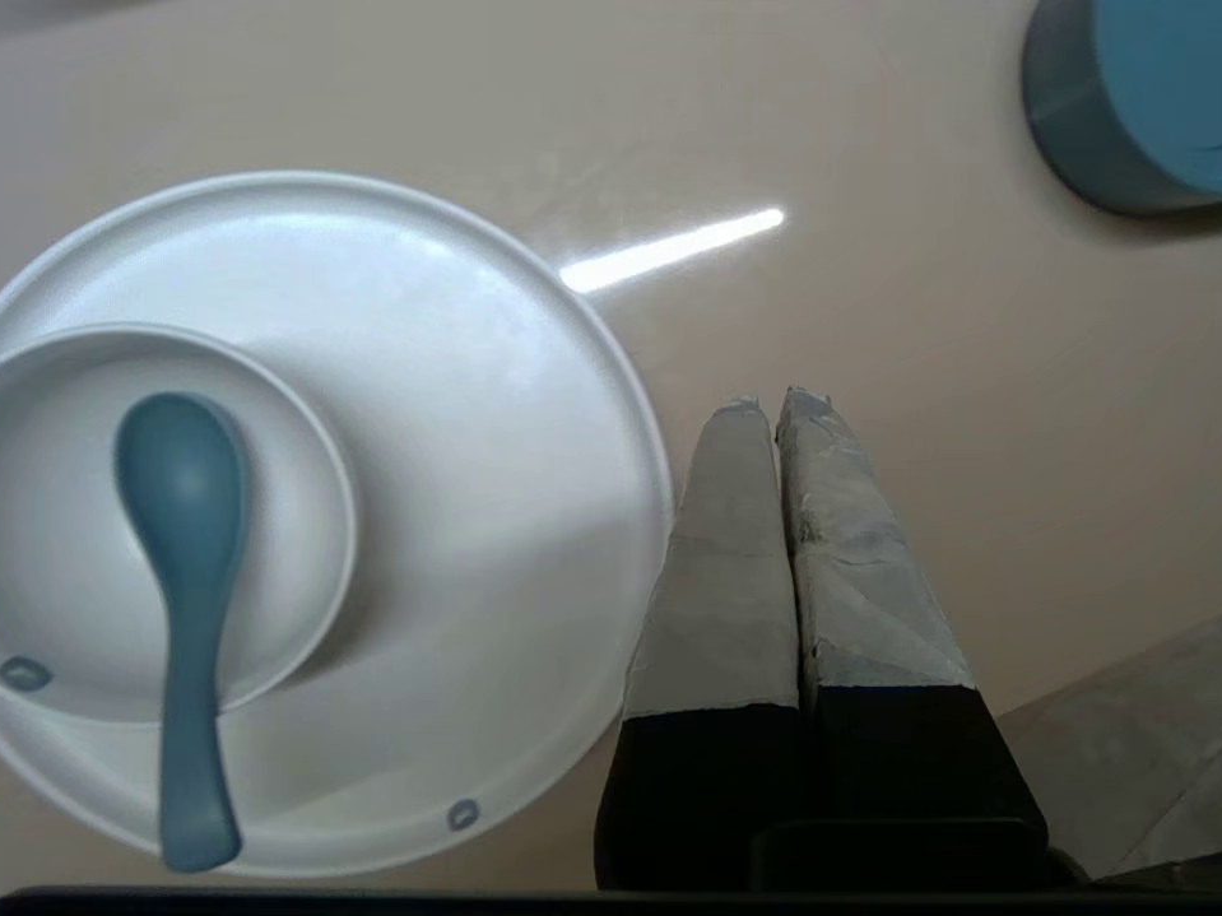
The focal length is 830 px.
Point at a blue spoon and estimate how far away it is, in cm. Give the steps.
Position in the image: (179, 450)
Endpoints: (172, 394), (229, 860)
Apparent size = sqrt((229 - 172)**2 + (860 - 394)**2) = 469 px
True size ~ 13.5 cm
Distance from the camera = focal length * true size / apparent size = 830 * 13.5 / 469 = 23.9 cm
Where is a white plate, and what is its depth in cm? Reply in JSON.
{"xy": [450, 698], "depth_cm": 29.5}
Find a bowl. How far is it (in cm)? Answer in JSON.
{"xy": [31, 587], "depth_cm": 24.1}
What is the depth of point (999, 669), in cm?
34.4
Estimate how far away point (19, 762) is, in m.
0.264
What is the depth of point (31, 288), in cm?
25.8
